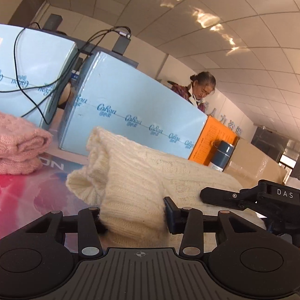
Of the spot at pixel column 75, row 43 and the spot at pixel column 5, row 199, the camera is closer to the spot at pixel column 5, row 199.
Between the spot at pixel column 87, row 97 and the spot at pixel column 283, row 104, the lens is nearest to the spot at pixel column 87, row 97.
Seen from the camera, the spot at pixel column 256, row 71 lies at a depth of 257.1 cm.
The spot at pixel column 35, row 51 has a depth from the camera of 31.0 cm.
Looking through the camera, the spot at pixel column 25, row 52 is about 29.9 cm away.
